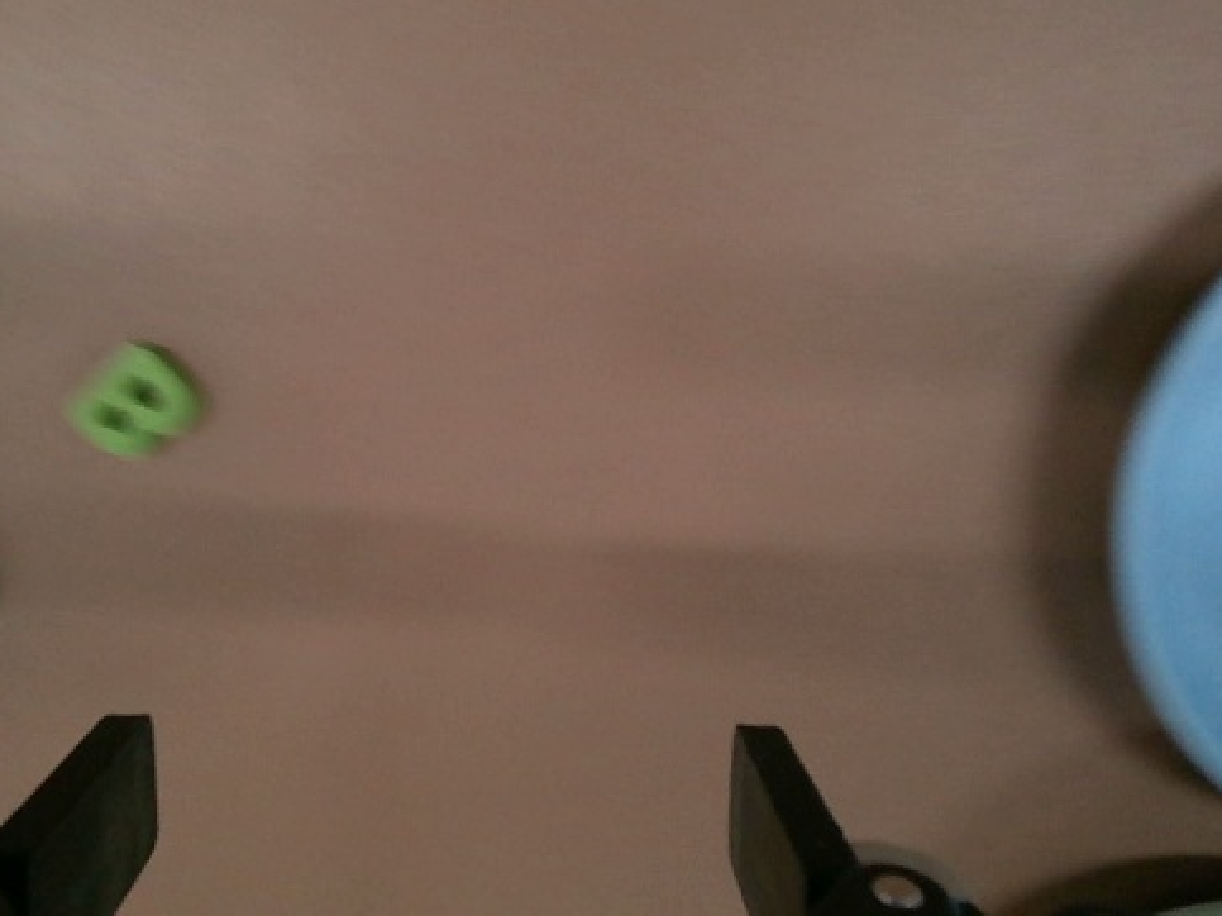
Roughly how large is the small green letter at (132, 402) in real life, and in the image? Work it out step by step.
True size: about 2.7 cm
Edges: (101, 371), (169, 439)
Apparent size = sqrt((169 - 101)^2 + (439 - 371)^2) = 96 px
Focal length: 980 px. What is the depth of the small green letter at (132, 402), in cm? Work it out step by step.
Distance from the camera = focal length * true size / apparent size = 980 * 2.7 / 96 = 27.6 cm
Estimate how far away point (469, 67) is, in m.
0.258
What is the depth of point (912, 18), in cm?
24.9
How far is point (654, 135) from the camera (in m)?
0.258
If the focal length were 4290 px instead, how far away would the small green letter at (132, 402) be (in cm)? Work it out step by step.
Distance from the camera = focal length * true size / apparent size = 4290 * 2.7 / 96 = 120.7 cm
